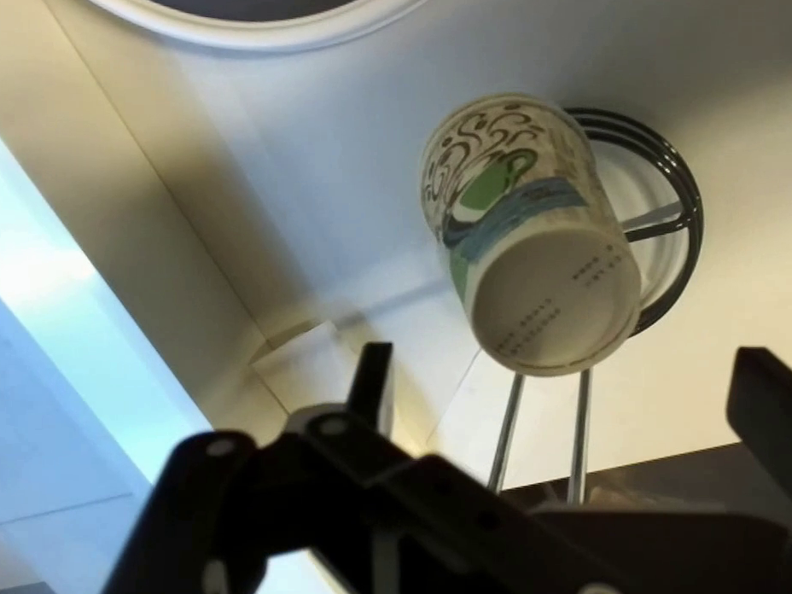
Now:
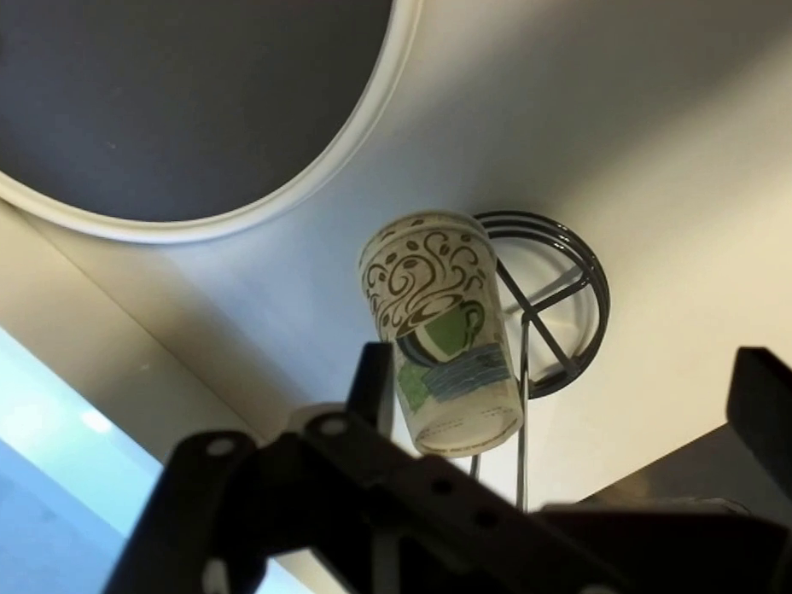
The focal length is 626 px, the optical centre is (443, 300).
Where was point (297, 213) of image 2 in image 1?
[352, 51]
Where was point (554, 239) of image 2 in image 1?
[662, 161]
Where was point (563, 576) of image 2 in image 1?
on the gripper
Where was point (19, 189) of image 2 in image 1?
out of view
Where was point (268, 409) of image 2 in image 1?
[259, 284]
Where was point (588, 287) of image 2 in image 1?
[683, 231]
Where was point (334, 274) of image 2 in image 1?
[378, 141]
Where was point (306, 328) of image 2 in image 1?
[327, 199]
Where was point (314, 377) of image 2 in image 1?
[321, 260]
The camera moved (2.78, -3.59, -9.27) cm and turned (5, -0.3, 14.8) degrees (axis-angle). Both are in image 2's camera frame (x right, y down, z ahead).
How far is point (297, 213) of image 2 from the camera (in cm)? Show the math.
In image 1: (352, 51)
Lens distortion: small
With the camera's turn undone = (352, 51) rotated by (-5, 0.3, -14.8) degrees = (306, 142)
Parallax in y = 142 − 213 = -71 px
Pixels from centre = 142 − 300 = -158 px
Depth = (focal length × move down − pixels from centre × move ahead) ÷ parallax = (626 × (-3.59) − (-158) × (-9.27)) ÷ (-71) = (-2247.34 − 1464.66) ÷ (-71) = -3712 ÷ (-71) = 52.3 cm
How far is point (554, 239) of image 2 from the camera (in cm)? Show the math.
In image 1: (662, 161)
Lens distortion: small
With the camera's turn undone = (662, 161) rotated by (-5, 0.3, -14.8) degrees = (626, 166)
Parallax in y = 166 − 239 = -73 px
Pixels from centre = 166 − 300 = -134 px
Depth = (focal length × move down − pixels from centre × move ahead) ÷ parallax = (626 × (-3.59) − (-134) × (-9.27)) ÷ (-73) = (-2247.34 − 1242.18) ÷ (-73) = -3489.52 ÷ (-73) = 47.8 cm
